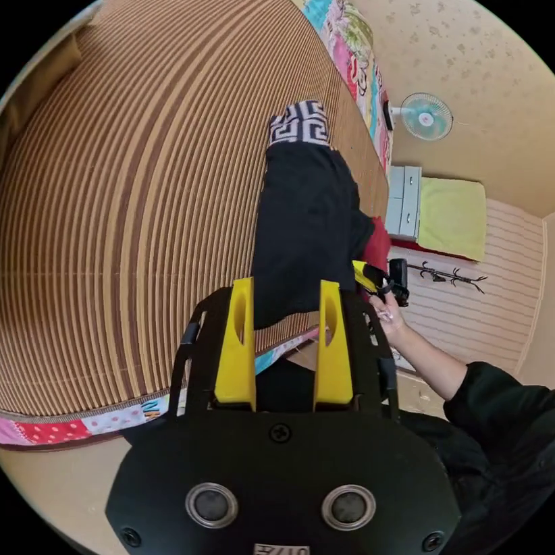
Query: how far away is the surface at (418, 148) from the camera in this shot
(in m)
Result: 1.338m.
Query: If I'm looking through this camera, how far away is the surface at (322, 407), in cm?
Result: 5.8cm.
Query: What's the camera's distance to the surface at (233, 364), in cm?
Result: 7.1cm.
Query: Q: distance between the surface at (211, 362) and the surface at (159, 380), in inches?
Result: 7.3in.
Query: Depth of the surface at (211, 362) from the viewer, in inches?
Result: 2.8in.
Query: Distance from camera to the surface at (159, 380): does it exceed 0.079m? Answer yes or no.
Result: Yes.
